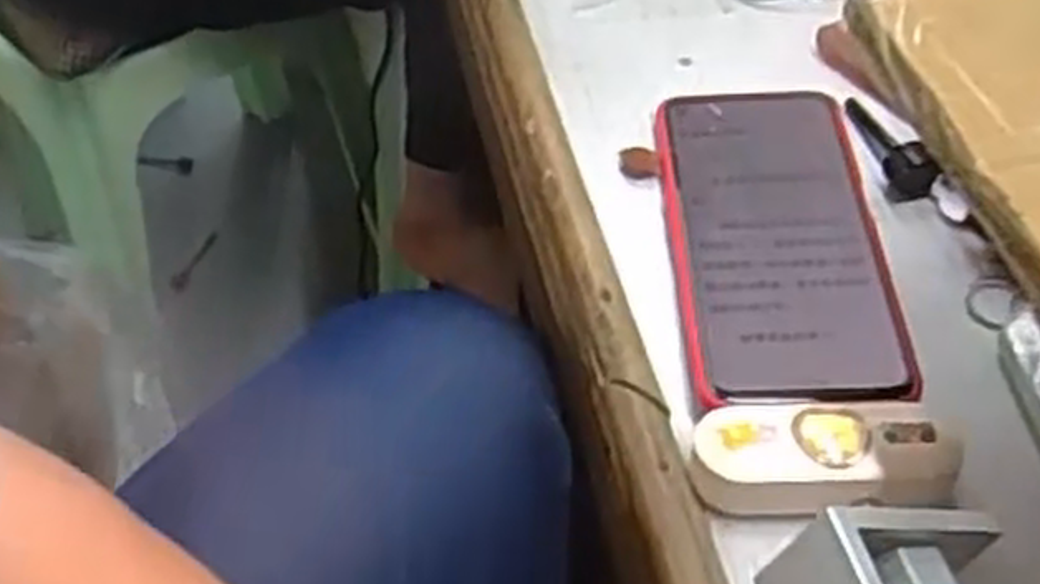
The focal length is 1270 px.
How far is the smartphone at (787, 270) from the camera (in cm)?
49.3
